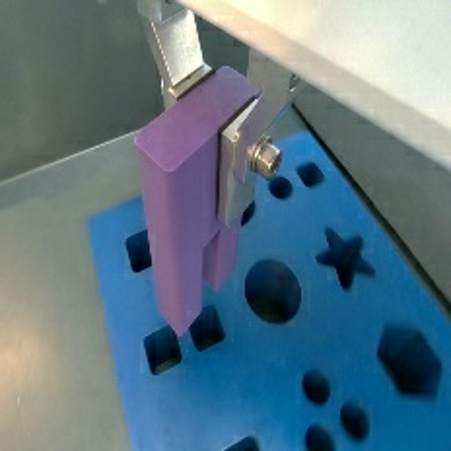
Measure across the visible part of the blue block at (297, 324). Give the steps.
Actual span ≈ 23.4 cm
Edge pixels: (113, 361), (430, 299)
Apparent span = √((430 − 113)² + (361 − 299)²) = 323 px
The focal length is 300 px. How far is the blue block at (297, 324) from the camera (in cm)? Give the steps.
Distance from the camera = focal length × actual span ÷ apparent span = 300 × 23.4 ÷ 323 = 21.7 cm
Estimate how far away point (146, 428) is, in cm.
18.8
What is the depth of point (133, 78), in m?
0.359
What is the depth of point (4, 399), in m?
0.244
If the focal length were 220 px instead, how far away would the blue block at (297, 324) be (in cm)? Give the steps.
Distance from the camera = focal length × actual span ÷ apparent span = 220 × 23.4 ÷ 323 = 15.9 cm
